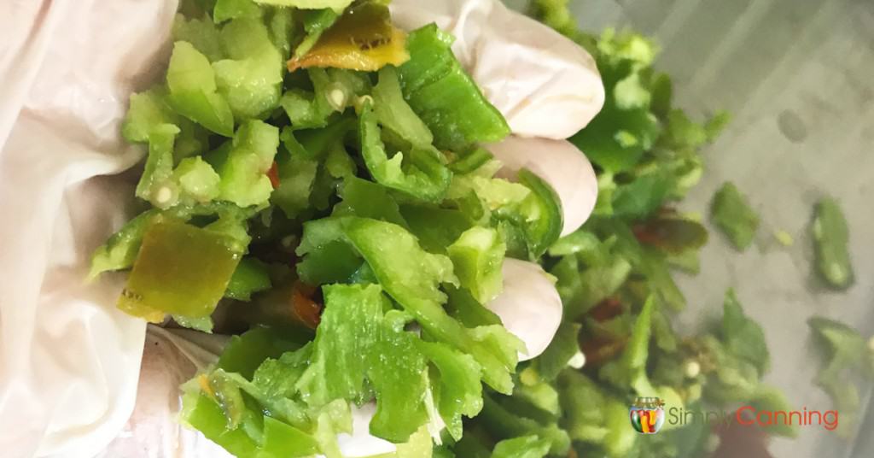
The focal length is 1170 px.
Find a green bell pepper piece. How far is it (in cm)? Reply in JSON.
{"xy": [446, 94], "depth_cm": 20.4}
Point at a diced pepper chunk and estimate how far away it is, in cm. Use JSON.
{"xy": [179, 272], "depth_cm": 17.5}
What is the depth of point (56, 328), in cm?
16.9
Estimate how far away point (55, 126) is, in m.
0.170
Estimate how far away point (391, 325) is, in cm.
18.3
